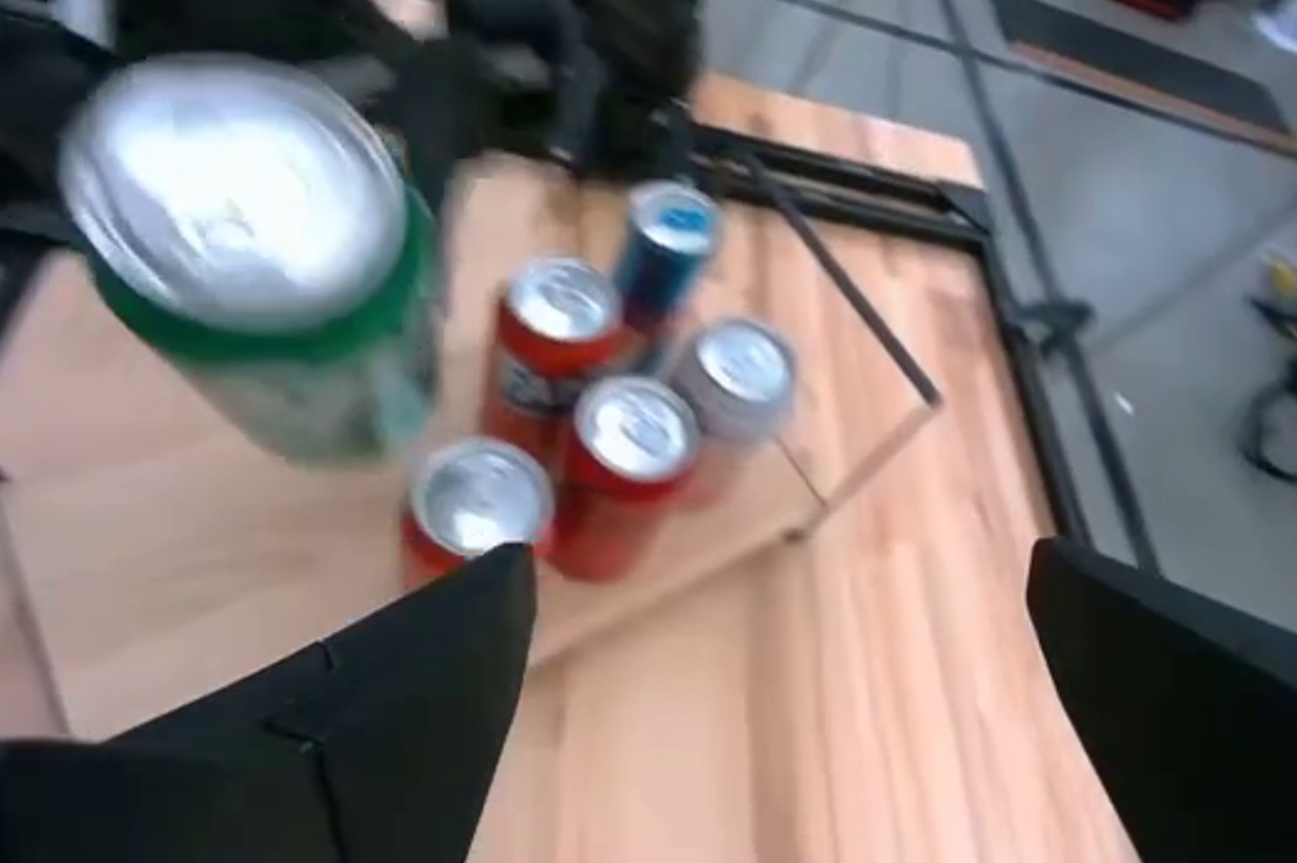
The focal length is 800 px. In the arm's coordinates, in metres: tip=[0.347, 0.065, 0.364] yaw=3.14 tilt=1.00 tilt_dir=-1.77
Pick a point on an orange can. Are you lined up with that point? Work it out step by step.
Orange can: pixel (631, 452)
Going straight down, the gripper lands: below the picture
Offset right in the picture: about 0.014 m
Offset up in the picture: about 0.153 m
Picture right, in the arm's axes = (cos(yaw), sin(yaw)) = (cos(3.14), sin(3.14)) = (-1.000, 0.002)
Picture up, in the arm's axes = (-sin(yaw), cos(yaw)) = (-0.002, -1.000)
Move = offset right * picture right + offset up * picture up = 0.014 * (-1.000, 0.002) + 0.153 * (-0.002, -1.000) = (-0.014, -0.153) m
New position = tip + move = (0.347, 0.065) + (-0.014, -0.153) = (0.333, -0.088) m
Length of the move = sqrt((-0.014)^2 + (-0.153)^2) = 0.154 m
Lined up (within 0.02 m)? 0.154 >= 0.02, so no
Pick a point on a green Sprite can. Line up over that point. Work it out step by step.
Green Sprite can: pixel (256, 224)
Going straight down, the gripper lands: below the picture
Offset right in the picture: about -0.092 m
Offset up in the picture: about 0.069 m
Picture right, in the arm's axes = (cos(yaw), sin(yaw)) = (cos(3.14), sin(3.14)) = (-1.000, 0.002)
Picture up, in the arm's axes = (-sin(yaw), cos(yaw)) = (-0.002, -1.000)
Move = offset right * picture right + offset up * picture up = -0.092 * (-1.000, 0.002) + 0.069 * (-0.002, -1.000) = (0.092, -0.069) m
New position = tip + move = (0.347, 0.065) + (0.092, -0.069) = (0.439, -0.004) m
Length of the move = sqrt(0.092^2 + (-0.069)^2) = 0.115 m
Lined up already (within 0.02 m)? 0.115 >= 0.02, so no
